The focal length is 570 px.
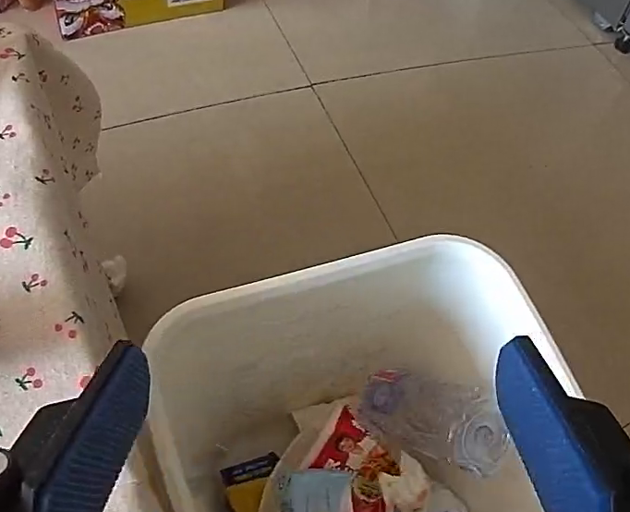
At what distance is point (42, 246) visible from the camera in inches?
10.00

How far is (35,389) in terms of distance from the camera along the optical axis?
0.714 ft

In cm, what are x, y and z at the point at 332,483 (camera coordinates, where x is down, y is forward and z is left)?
(17.0, 40.0, -1.2)

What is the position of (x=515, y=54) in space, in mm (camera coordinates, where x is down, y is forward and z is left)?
(-339, 889, -345)

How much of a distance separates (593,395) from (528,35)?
2.181ft

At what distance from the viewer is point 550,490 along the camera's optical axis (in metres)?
0.08

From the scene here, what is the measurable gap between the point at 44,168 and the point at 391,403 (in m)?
0.31

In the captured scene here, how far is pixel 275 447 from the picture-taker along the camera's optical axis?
495 mm

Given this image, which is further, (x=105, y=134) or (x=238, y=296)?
(x=105, y=134)

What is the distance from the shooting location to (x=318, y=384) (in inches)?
17.75

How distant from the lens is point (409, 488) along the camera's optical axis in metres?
0.44

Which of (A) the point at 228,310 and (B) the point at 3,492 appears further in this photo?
(A) the point at 228,310

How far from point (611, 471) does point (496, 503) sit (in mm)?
366

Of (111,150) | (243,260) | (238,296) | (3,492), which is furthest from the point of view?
(111,150)

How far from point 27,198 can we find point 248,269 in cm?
36.4

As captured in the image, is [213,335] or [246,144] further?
[246,144]

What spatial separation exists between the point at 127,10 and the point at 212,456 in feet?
2.18

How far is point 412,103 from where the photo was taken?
2.593 feet

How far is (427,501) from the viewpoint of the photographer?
17.04 inches

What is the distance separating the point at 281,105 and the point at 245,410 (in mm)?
448

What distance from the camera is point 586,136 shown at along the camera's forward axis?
801 mm

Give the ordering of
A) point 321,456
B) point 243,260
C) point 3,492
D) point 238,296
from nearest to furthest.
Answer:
point 3,492 < point 238,296 < point 321,456 < point 243,260

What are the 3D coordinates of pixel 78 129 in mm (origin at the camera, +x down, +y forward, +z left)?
(-108, 465, 210)
